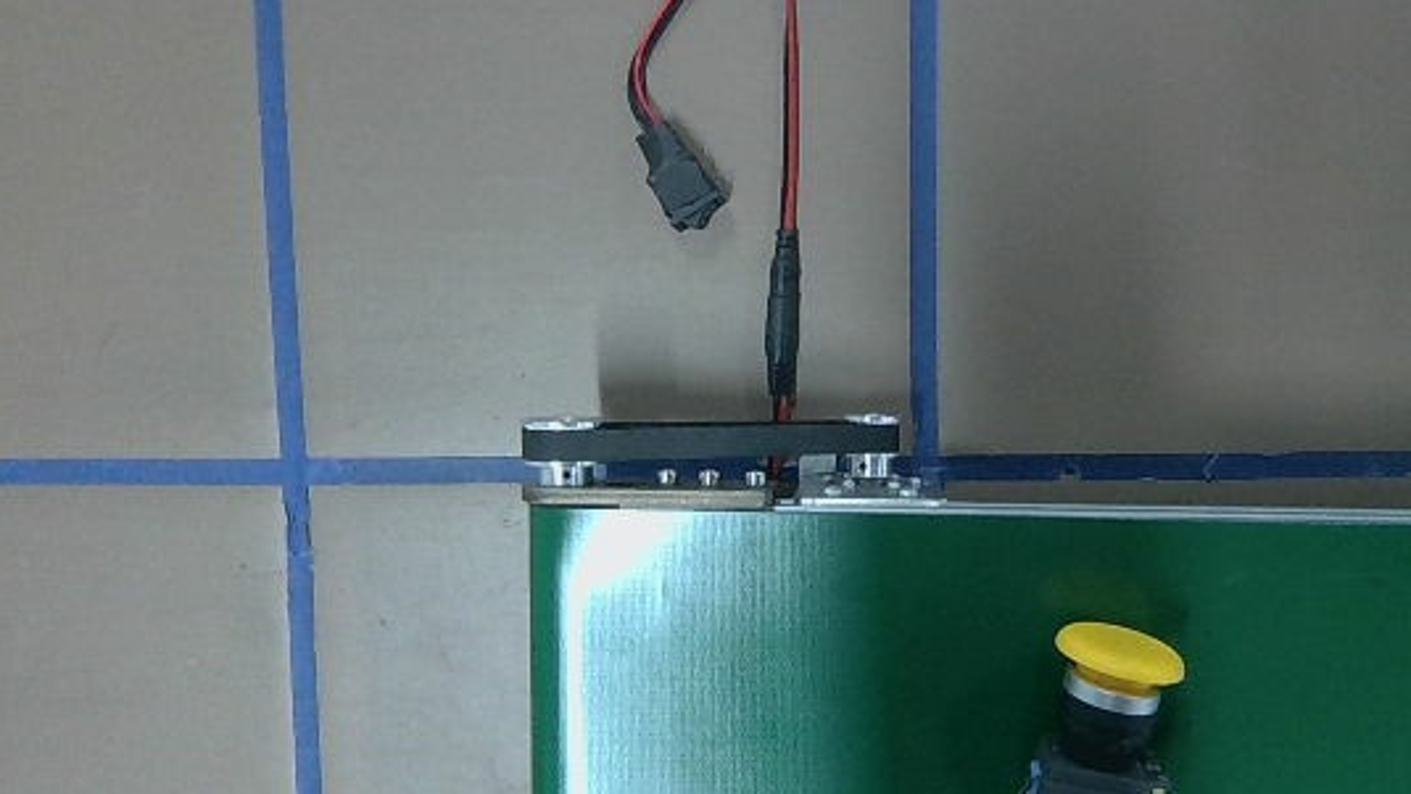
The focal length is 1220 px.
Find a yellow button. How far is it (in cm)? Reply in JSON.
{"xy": [1116, 658], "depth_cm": 37.8}
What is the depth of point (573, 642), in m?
0.391
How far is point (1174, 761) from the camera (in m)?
0.388
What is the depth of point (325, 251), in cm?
45.4
